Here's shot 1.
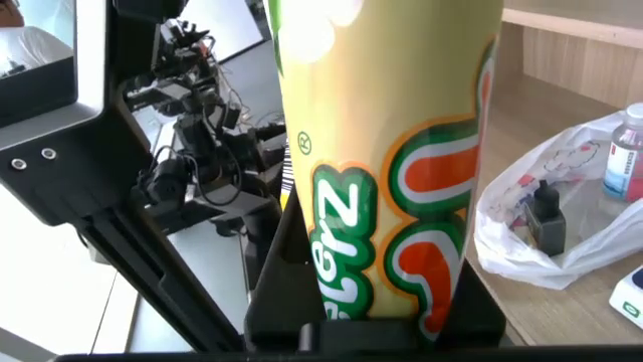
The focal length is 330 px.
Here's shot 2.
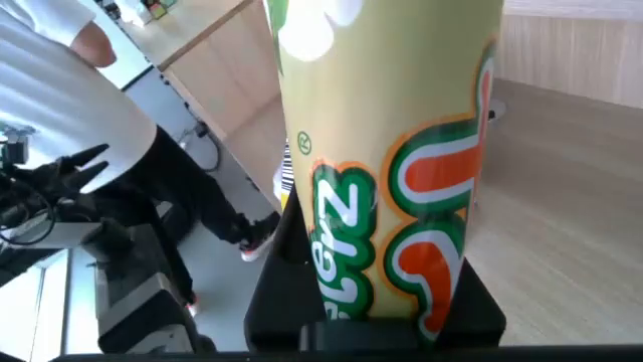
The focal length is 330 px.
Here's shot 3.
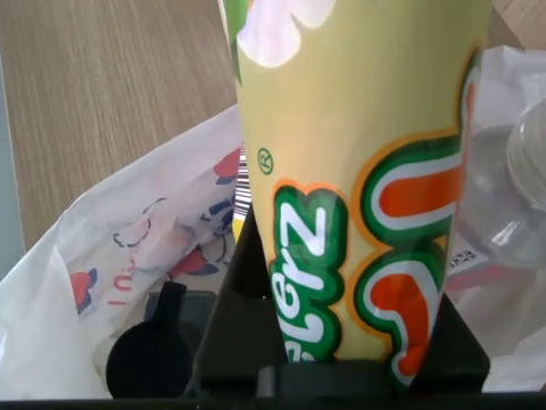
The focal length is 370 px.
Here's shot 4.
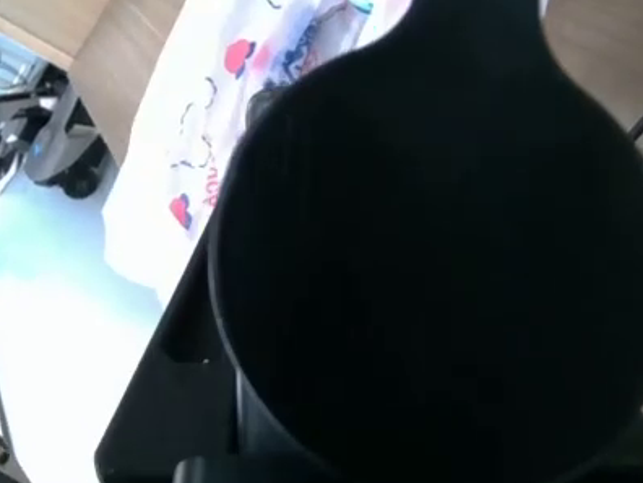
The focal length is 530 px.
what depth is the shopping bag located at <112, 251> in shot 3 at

Around 244 millimetres.

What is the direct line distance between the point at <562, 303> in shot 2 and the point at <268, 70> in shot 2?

Roughly 873 millimetres in a straight line.

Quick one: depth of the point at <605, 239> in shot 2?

Approximately 380 millimetres.

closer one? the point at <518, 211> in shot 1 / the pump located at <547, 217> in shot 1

Pretty sure it's the pump located at <547, 217> in shot 1.

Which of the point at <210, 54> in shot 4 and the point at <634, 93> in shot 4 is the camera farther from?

The point at <210, 54> in shot 4 lies farther out.

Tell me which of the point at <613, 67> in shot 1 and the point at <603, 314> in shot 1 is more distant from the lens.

The point at <613, 67> in shot 1 sits farther back.

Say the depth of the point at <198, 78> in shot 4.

It's 382 millimetres away.

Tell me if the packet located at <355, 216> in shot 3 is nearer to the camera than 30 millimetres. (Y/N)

N

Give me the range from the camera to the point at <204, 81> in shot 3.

337 millimetres.

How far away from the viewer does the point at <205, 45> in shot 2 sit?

I'd estimate 862 millimetres.

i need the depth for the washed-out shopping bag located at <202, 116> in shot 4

It's 395 millimetres away.

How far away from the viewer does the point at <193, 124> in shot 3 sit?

Roughly 322 millimetres from the viewpoint.

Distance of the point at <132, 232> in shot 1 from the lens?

Roughly 302 millimetres from the viewpoint.

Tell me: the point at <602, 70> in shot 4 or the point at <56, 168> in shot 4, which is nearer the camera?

Looks like the point at <602, 70> in shot 4.

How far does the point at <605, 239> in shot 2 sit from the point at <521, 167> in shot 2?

Best guess: 141 millimetres.

